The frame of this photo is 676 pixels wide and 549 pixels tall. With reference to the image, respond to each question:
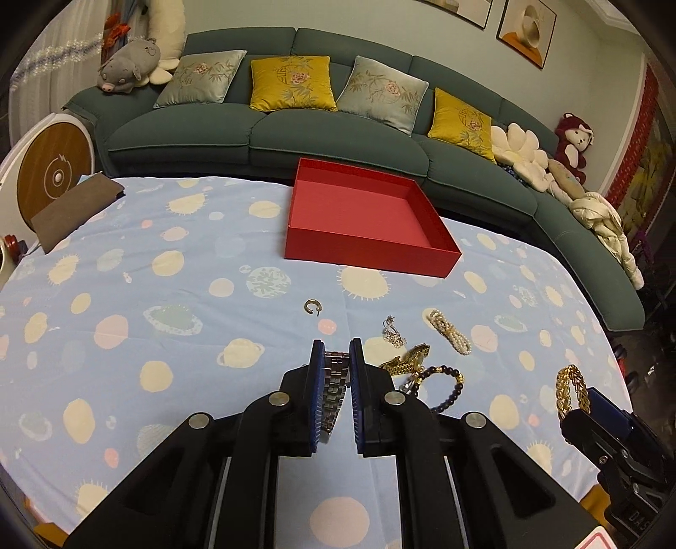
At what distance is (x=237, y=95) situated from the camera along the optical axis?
1026 millimetres

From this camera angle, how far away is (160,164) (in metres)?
0.82

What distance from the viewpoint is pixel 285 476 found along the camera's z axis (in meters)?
0.16

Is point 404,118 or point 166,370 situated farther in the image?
point 404,118

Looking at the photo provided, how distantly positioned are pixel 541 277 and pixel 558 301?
73mm

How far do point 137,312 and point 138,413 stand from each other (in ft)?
0.38

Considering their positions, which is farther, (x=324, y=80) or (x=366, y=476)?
(x=324, y=80)

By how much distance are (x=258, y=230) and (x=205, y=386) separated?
23.2 centimetres

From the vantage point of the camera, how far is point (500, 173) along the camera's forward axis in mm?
1050

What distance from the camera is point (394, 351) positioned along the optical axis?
0.882ft

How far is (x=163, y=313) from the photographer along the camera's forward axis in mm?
232

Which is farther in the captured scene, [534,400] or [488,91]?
[488,91]

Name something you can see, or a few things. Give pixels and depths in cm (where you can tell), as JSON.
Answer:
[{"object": "silver earring", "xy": [392, 333], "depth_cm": 28.2}, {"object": "desk", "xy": [127, 296], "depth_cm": 23.0}, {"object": "red box", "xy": [367, 249], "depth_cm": 32.4}, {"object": "small gold hoop", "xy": [311, 305]}, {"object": "silver watch", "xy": [333, 384], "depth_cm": 12.5}, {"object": "green sofa", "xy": [321, 139], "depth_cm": 85.5}]

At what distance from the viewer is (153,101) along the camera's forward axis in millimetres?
849

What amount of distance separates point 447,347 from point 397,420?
0.24m

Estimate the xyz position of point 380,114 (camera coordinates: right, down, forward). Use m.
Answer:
(0.205, -0.841, 1.096)

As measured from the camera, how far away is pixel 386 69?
3.355ft

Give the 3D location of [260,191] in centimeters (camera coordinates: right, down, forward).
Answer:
(-14.1, -16.5, 43.1)
